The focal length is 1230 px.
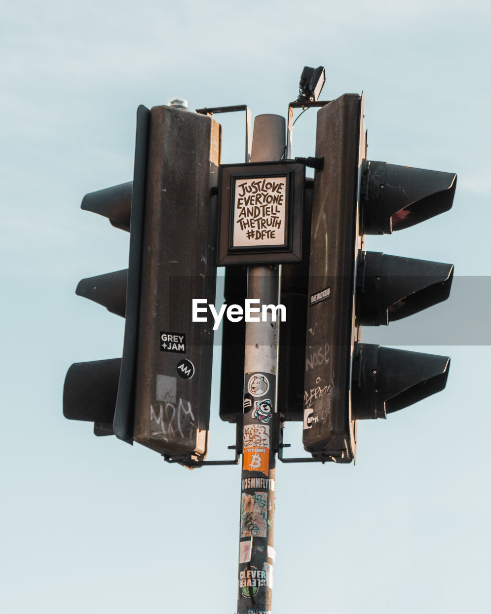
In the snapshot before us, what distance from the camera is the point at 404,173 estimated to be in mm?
10191

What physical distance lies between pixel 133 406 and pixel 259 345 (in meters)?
1.21

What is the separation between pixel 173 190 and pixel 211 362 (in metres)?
1.56

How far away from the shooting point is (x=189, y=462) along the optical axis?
1057cm

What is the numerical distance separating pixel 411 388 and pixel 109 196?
328 centimetres

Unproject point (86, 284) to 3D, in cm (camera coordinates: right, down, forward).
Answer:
(-143, -21, 1107)

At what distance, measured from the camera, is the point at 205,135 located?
11.2 m

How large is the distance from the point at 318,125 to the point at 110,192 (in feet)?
6.49

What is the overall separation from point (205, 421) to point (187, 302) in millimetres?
1041

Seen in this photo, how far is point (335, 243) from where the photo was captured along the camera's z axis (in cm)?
1027

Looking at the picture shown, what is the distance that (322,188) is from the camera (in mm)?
10636

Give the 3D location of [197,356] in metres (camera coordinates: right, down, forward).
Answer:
(-0.41, 0.43, 10.63)

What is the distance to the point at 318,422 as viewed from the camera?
9982 millimetres

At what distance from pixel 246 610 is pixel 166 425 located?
5.64ft

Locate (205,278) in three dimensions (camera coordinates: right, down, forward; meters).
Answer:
(-0.35, -0.25, 10.82)

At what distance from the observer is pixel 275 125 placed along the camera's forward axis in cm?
1120

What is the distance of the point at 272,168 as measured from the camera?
1086cm

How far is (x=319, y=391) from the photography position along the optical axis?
10077 mm
